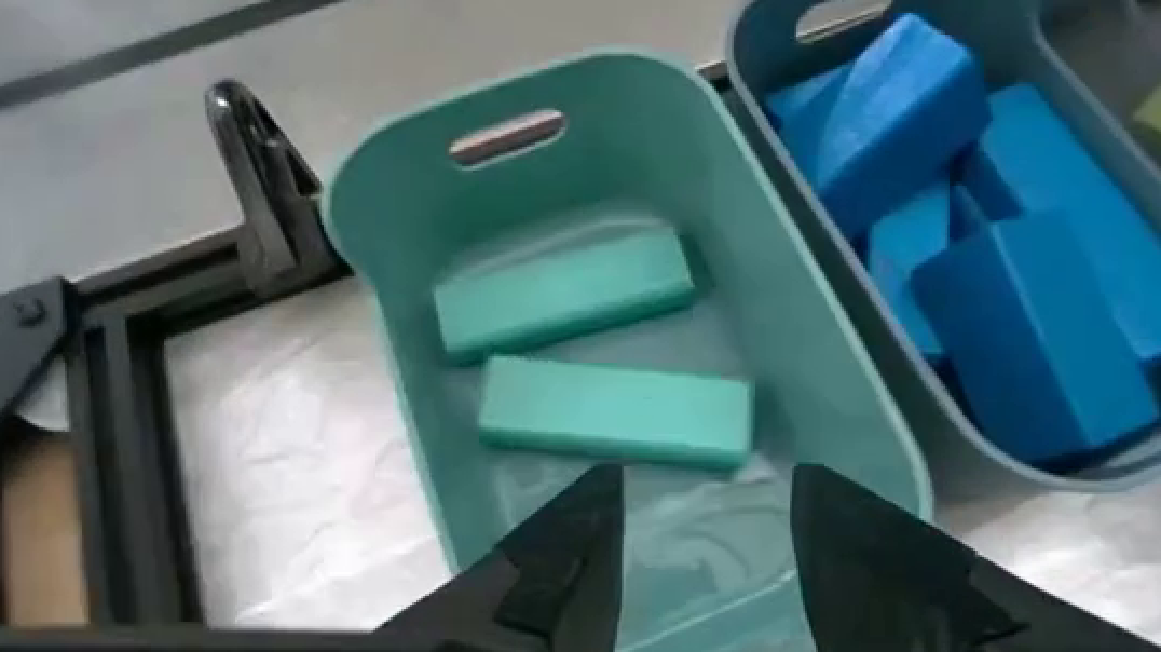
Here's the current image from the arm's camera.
**What would the blue block near (x=1013, y=303) measure tip to tip? Tell me briefly.**
Around 59 mm, longest side.

**How far does the teal bin near (x=570, y=156) lie from the point of view of this shot? Tell me briefly.**
209 mm.

